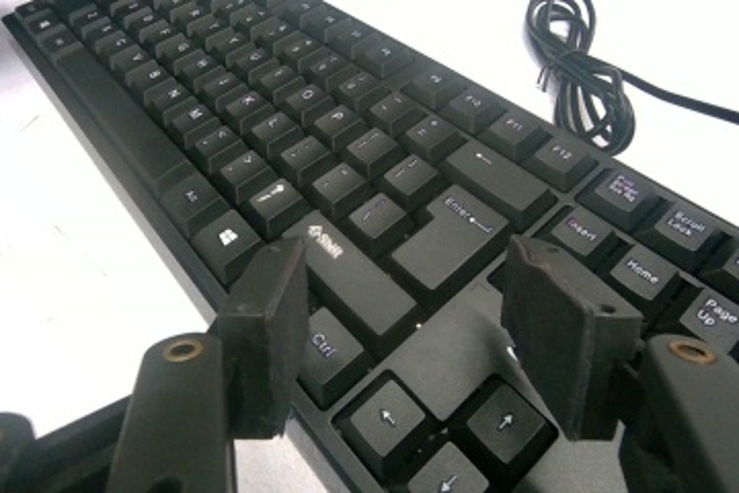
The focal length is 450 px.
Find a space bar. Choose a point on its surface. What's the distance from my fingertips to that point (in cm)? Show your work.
Where the fingertips would meet: at (402, 271), depth: about 11.2 cm
Space bar: at (154, 159), depth: about 16.3 cm
Ahead = object depth - fingertip depth = 16.3 - 11.2 = 5.1 cm
Right of the fingertips: about -8.7 cm
Down from the fingertips: about -3.8 cm
Total distance = sqrt(ahead^2 + right^2 + down^2) = sqrt(5.1^2 + (-8.7)^2 + (-3.8)^2) = 10.8 cm
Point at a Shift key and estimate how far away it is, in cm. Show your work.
Position in the image: (362, 296)
Edges: (327, 304), (369, 261)
Size in pixels = sqrt((369 - 327)^2 + (304 - 261)^2) = 60 px
Real size: about 1.7 cm
Distance = focal length * real size / size in pixels = 450 * 1.7 / 60 = 12.8 cm
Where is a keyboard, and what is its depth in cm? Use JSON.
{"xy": [276, 126], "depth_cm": 16.4}
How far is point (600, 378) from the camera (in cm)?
7.0
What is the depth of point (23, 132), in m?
0.207
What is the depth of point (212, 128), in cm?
16.9
